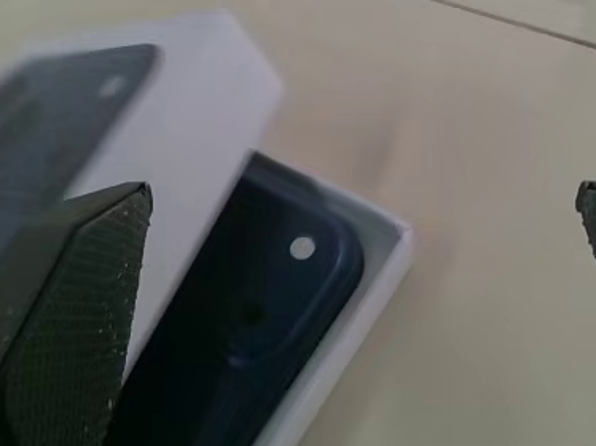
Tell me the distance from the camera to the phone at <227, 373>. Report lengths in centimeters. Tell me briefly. 15.9 centimetres or so.
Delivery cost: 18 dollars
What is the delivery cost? The delivery cost is 18 dollars.
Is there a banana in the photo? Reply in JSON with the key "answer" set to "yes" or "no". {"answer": "no"}
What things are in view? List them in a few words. dark phone, white box, box lid, pale surface, gripper fingers
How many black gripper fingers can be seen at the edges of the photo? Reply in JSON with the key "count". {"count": 2}
